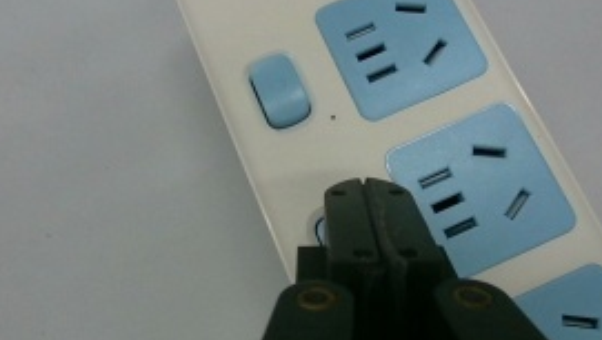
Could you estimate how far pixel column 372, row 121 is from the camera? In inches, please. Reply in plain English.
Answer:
In camera coordinates, pixel column 372, row 121 has a depth of 4.6 in.
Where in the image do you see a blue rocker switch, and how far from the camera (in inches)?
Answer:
column 278, row 90, 4.7 in
